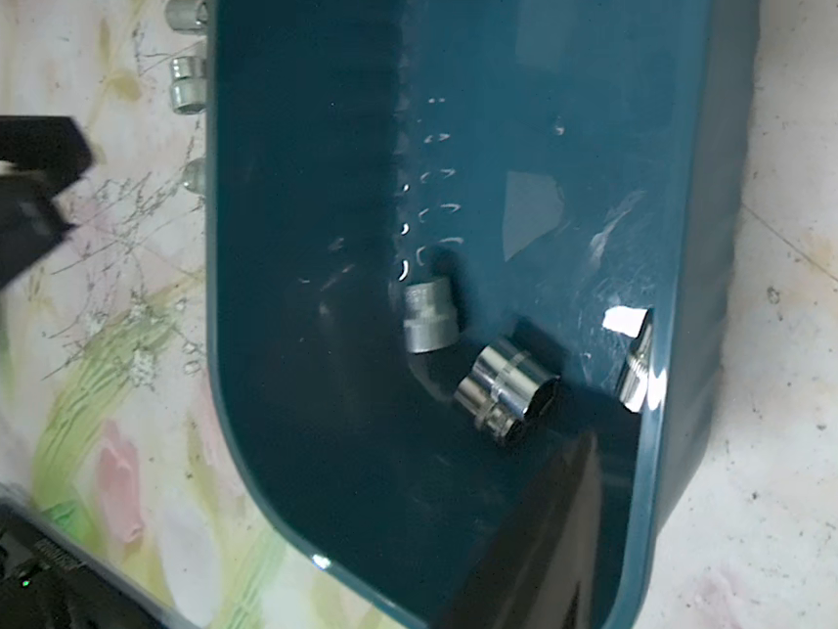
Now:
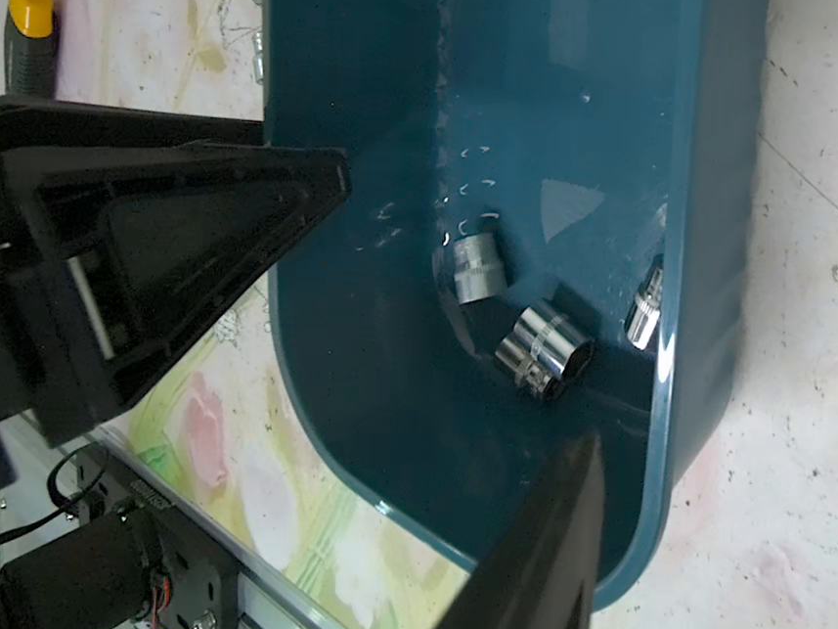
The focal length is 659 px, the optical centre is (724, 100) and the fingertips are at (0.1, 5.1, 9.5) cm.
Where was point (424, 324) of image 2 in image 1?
[380, 361]
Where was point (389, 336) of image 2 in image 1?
[343, 372]
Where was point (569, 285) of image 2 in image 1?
[531, 320]
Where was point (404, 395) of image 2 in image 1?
[355, 436]
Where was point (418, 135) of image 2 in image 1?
[375, 161]
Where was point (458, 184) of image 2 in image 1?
[417, 209]
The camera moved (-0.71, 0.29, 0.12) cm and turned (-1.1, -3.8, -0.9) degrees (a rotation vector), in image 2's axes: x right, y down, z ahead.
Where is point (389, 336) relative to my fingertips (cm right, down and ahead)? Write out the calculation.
In image 1: (343, 372)
Lens distortion: small
Without the rotation = (343, 372) rotated by (1.1, 3.8, 0.9) degrees = (398, 343)
Shift in x = 398 − 389 = 9 px, too small to triangulate
Depth by eye ≈ 24.9 cm
Right of the camera ≈ -12.7 cm
Down from the camera ≈ 8.3 cm
Offset = (right, down, depth) − fingertips = (-12.7, 8.3, 24.9) − (0.1, 5.1, 9.5) = (-12.8, 3.2, 15.4) cm
Between the fingers? no
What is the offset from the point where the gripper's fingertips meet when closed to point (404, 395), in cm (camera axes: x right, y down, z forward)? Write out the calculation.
In image 1: (355, 436)
Lens distortion: small
Without the rotation = (355, 436) rotated by (1.1, 3.8, 0.9) degrees = (409, 404)
Shift in y = 404 − 395 = 9 px, too small to triangulate
Depth by eye ≈ 24.2 cm
Right of the camera ≈ -11.8 cm
Down from the camera ≈ 10.1 cm
Offset = (right, down, depth) − fingertips = (-11.8, 10.1, 24.2) − (0.1, 5.1, 9.5) = (-11.9, 5.0, 14.7) cm
Between the fingers? no
